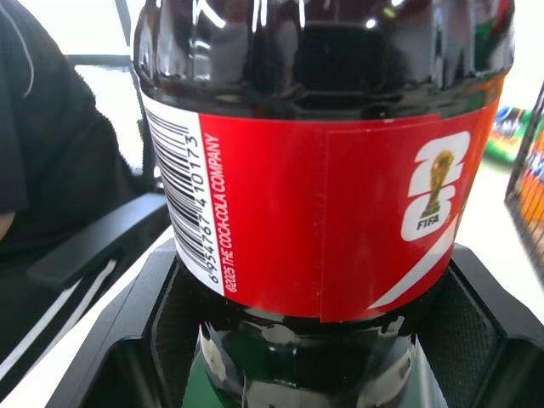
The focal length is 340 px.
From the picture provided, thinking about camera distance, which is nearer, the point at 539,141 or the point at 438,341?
the point at 438,341

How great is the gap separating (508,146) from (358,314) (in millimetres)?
458

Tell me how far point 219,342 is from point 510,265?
282mm

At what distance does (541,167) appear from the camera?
0.28 meters

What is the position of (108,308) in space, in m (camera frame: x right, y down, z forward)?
(-0.030, 0.019, 0.061)

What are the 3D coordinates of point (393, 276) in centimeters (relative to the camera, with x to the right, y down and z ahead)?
(2.0, 1.2, 5.6)

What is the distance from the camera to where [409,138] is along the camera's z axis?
4.8 cm

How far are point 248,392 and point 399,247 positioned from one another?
4.6cm

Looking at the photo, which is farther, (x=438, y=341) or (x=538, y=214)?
(x=538, y=214)

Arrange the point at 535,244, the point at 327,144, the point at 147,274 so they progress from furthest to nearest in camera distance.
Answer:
the point at 535,244 → the point at 147,274 → the point at 327,144

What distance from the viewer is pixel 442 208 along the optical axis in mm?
55

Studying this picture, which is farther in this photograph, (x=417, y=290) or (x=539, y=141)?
(x=539, y=141)

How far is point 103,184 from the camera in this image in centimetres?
69.2

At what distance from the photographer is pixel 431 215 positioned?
0.178 feet

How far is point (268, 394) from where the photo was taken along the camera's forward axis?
0.229 feet

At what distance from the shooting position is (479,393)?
0.06m

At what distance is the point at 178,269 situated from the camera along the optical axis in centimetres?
7.0

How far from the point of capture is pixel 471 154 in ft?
0.18

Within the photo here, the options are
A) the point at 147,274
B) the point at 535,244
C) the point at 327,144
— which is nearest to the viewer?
the point at 327,144

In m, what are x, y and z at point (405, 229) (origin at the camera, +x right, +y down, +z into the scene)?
(0.022, 0.004, 0.053)

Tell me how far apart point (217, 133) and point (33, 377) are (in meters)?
0.23
